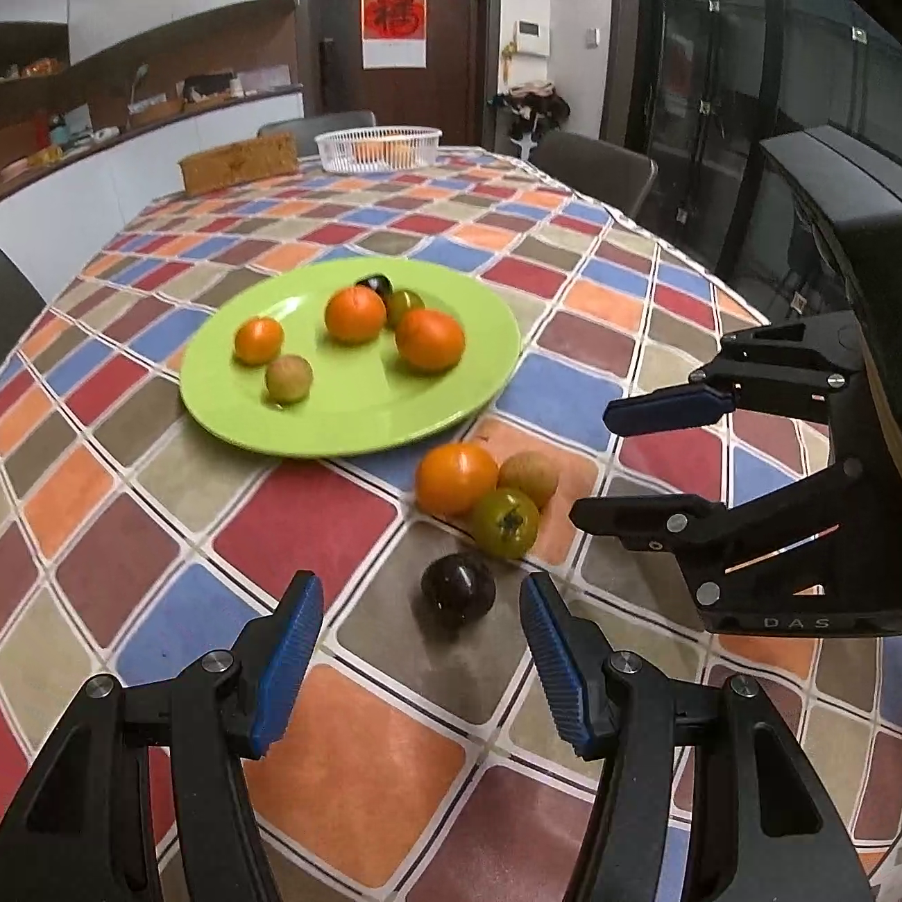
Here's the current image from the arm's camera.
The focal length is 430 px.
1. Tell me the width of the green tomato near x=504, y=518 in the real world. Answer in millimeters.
28mm
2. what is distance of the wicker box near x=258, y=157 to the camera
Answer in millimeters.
666mm
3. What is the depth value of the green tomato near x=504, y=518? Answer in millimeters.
166mm
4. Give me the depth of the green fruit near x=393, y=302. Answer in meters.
0.269m
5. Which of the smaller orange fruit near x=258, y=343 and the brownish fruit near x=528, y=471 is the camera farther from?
the smaller orange fruit
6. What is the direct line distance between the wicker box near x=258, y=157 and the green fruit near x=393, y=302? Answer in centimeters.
74.6cm
